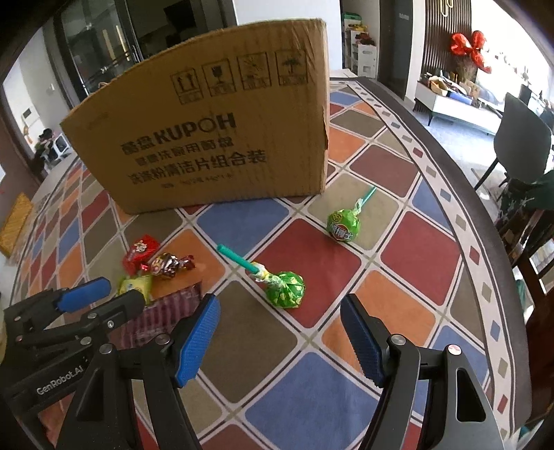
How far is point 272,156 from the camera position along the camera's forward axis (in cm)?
15.1

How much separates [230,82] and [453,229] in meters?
0.222

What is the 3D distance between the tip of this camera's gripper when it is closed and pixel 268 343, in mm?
35

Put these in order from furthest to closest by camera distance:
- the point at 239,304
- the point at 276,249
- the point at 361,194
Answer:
the point at 361,194
the point at 276,249
the point at 239,304

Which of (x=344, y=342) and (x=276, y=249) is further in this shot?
(x=276, y=249)

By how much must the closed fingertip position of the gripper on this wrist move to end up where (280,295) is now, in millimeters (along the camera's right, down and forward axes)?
(-1, -2, -2)

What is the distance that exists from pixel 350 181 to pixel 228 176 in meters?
0.117

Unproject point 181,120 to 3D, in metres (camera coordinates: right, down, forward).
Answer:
(-0.067, -0.080, 0.118)

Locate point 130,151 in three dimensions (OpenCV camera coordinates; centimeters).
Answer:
(-12.4, -7.2, 13.4)

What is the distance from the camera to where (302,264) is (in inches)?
6.28

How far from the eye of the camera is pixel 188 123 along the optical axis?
4.77 inches

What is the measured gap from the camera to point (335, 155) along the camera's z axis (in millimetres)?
225

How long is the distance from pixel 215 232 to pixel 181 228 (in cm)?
4.1

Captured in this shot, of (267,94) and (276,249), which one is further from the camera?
(276,249)

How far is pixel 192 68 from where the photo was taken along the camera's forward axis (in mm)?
87

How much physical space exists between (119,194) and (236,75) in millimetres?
177

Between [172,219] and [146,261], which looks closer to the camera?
[146,261]

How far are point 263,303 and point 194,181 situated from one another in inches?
4.64

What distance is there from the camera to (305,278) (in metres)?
0.153

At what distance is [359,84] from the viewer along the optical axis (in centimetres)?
37.6

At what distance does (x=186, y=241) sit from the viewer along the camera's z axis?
0.604 ft

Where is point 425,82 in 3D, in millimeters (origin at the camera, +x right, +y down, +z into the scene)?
(1452, -1552, 1313)

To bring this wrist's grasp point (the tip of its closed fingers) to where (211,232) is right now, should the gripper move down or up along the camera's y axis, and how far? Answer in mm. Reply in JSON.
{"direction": "up", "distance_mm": 42}

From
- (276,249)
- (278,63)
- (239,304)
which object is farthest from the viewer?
(276,249)

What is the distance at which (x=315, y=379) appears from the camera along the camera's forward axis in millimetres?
114

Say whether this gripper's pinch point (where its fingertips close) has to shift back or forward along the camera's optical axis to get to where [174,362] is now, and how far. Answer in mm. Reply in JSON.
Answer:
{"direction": "back", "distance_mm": 67}

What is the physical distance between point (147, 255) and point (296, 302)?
142 mm
